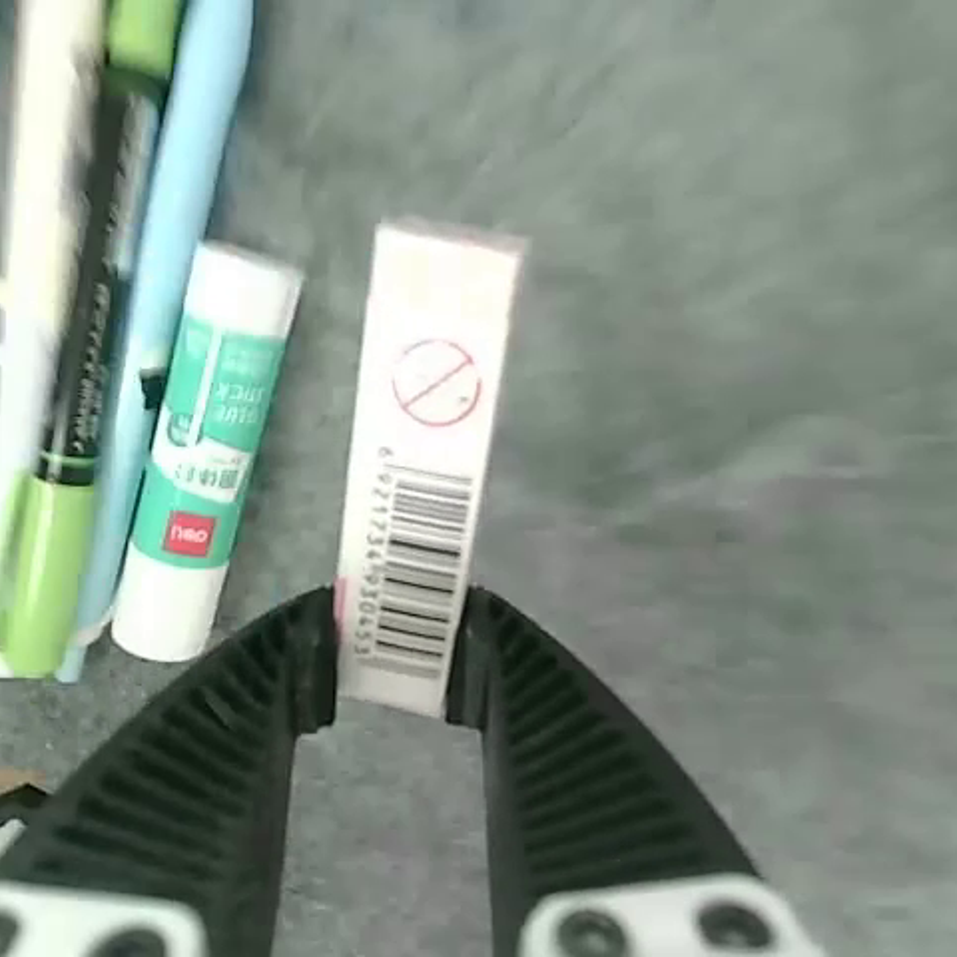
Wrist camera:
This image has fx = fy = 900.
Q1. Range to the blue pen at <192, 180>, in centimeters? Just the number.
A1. 16.9

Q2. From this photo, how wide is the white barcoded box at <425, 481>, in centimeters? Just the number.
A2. 1.8

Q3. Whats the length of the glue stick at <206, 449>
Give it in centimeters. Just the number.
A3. 8.6

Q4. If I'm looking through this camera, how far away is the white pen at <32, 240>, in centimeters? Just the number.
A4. 16.8

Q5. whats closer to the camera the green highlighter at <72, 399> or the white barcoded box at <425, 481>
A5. white barcoded box

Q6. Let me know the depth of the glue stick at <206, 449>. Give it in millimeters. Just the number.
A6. 175

